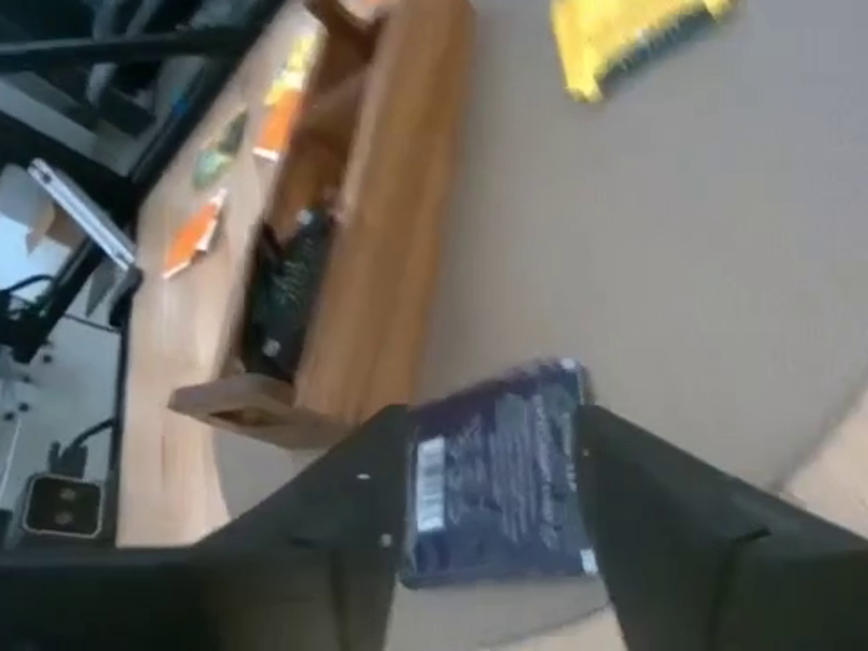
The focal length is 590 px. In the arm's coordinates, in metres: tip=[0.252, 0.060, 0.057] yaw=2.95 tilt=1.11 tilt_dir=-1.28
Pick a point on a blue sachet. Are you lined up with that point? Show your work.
Blue sachet: at (490, 474)
Going straight down, the gripper lands at: (661, 503)
Error right in the picture ~ -0.047 m
Error up in the picture ~ 0.016 m
Picture right, in the arm's axes = (cos(yaw), sin(yaw)) = (cos(2.95), sin(2.95)) = (-0.982, 0.190)
Picture up, in the arm's axes = (-sin(yaw), cos(yaw)) = (-0.190, -0.982)
Move = error right * picture right + error up * picture up = -0.047 * (-0.982, 0.190) + 0.016 * (-0.190, -0.982) = (0.043, -0.025) m
Goal = tip + move = (0.252, 0.060) + (0.043, -0.025) = (0.295, 0.035) m
Distance to move = sqrt(0.043**2 + (-0.025)**2) = 0.050 m
Lined up (within 0.02 m)? 0.050 >= 0.02, so no
